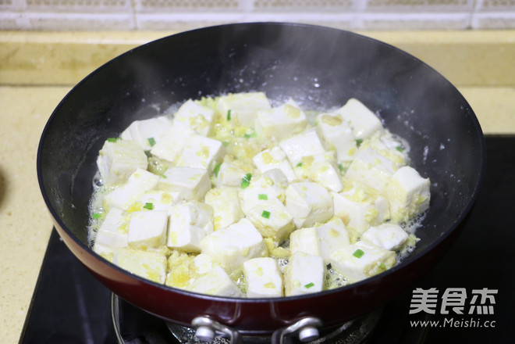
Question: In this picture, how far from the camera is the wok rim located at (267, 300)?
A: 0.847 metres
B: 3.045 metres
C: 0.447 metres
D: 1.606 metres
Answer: C

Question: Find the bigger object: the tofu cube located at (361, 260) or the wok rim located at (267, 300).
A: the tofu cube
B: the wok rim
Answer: B

